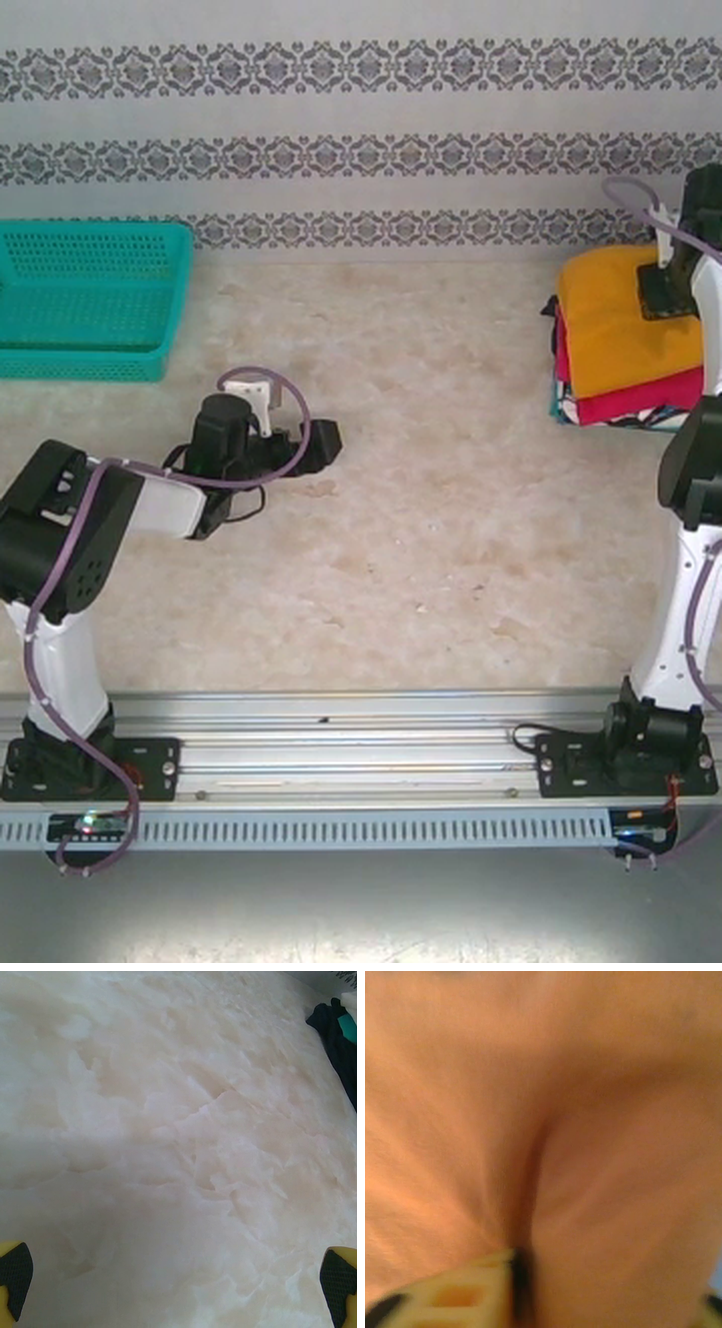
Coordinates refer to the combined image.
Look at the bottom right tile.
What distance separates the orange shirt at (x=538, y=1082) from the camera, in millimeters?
Depth: 123 mm.
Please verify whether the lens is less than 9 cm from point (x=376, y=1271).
Nope.
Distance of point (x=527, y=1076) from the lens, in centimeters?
12.2 cm or so.
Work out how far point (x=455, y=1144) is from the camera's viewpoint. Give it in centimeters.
12.3 cm.
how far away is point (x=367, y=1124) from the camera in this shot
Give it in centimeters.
Point (x=367, y=1124) sits about 12.2 cm away.
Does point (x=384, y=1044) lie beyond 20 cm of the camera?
Nope.
